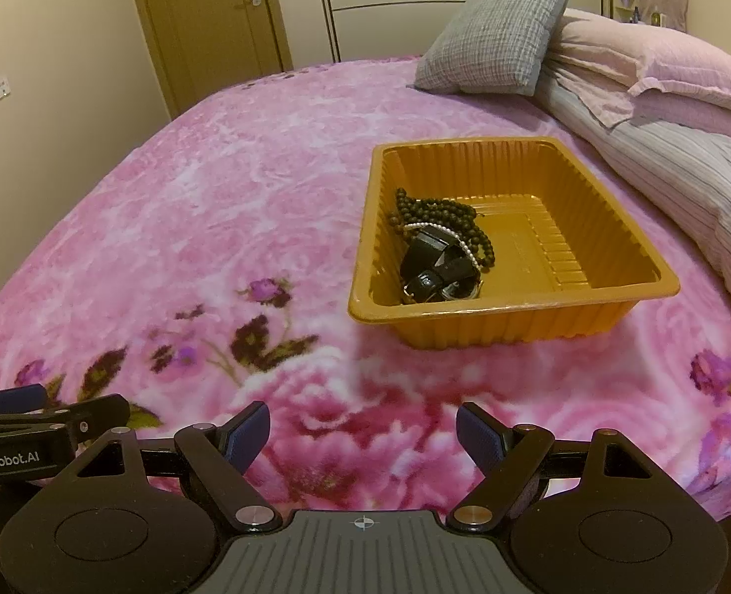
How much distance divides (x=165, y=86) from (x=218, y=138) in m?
1.88

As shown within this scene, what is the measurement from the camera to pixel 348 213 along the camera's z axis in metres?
0.40

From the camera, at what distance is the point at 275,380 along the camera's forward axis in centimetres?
23.5

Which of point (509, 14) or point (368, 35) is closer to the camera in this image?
point (509, 14)

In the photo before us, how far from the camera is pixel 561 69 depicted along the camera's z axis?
22.65 inches

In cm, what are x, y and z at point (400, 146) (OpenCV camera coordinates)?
(3.8, -16.3, 37.9)

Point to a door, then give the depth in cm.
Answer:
(214, 19), 163.4 cm

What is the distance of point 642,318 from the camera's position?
0.781ft

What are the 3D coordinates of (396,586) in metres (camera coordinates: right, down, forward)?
(0.004, 0.039, 0.039)

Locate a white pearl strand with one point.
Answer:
(467, 250)

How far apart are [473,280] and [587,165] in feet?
1.27

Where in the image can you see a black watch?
(434, 268)

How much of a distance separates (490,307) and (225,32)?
7.840 ft

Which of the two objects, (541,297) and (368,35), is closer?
(541,297)

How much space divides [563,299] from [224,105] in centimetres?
109.1

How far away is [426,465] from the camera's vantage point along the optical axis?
185 mm

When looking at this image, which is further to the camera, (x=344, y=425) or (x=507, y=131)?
(x=507, y=131)

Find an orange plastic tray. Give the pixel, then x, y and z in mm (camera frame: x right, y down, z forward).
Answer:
(608, 293), at (141, -4, 183)

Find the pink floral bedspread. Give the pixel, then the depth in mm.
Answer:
(214, 198), 489 mm

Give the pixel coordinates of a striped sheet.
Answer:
[687,173]

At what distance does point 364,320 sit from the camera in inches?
7.88

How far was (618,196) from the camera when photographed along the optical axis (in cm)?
38.4

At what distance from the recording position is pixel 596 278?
257mm
